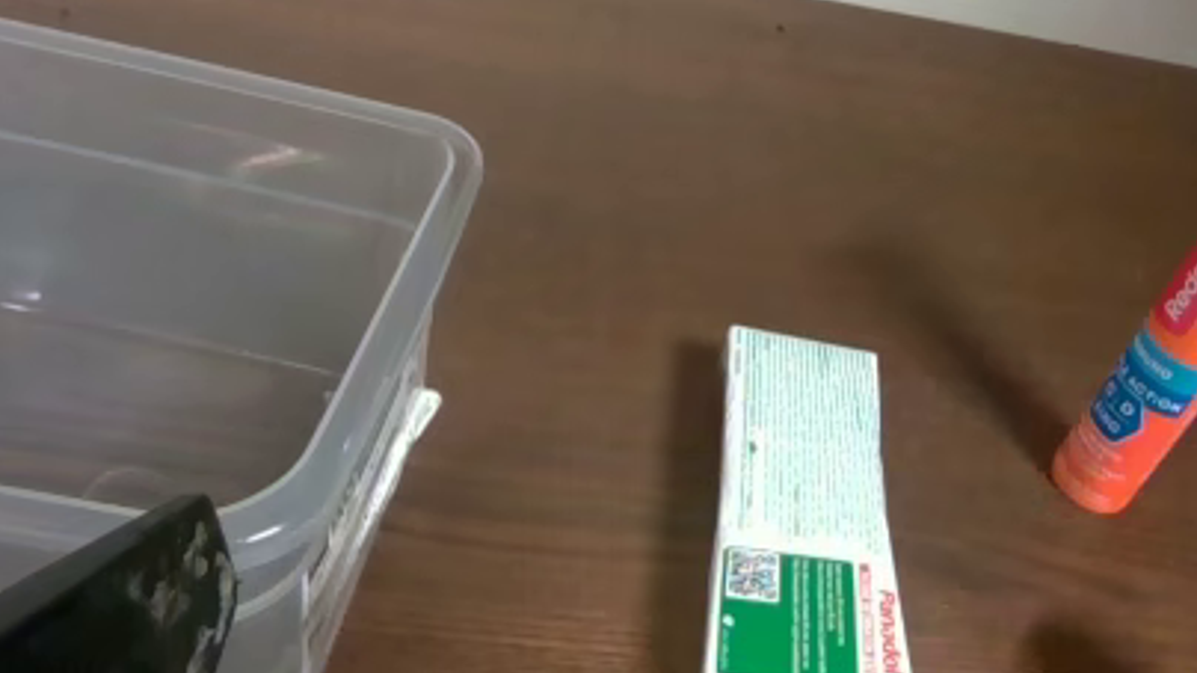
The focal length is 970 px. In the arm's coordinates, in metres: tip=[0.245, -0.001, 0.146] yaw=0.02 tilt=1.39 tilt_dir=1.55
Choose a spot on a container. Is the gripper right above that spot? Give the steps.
Container: pixel (111, 229)
Spot straight below the gripper: below the image
Error right in the image: about -0.144 m
Error up in the image: about 0.157 m
Image right, in the arm's axes = (cos(yaw), sin(yaw)) = (cos(0.02), sin(0.02)) = (1.000, 0.020)
Image up, in the arm's axes = (-sin(yaw), cos(yaw)) = (-0.020, 1.000)
Move = error right * image right + error up * image up = -0.144 * (1.000, 0.020) + 0.157 * (-0.020, 1.000) = (-0.147, 0.154) m
Goal = tip + move = (0.245, -0.001) + (-0.147, 0.154) = (0.098, 0.153) m
Length of the move = sqrt((-0.147)^2 + 0.154^2) = 0.213 m
Lined up (within 0.02 m)? 0.213 >= 0.02, so no
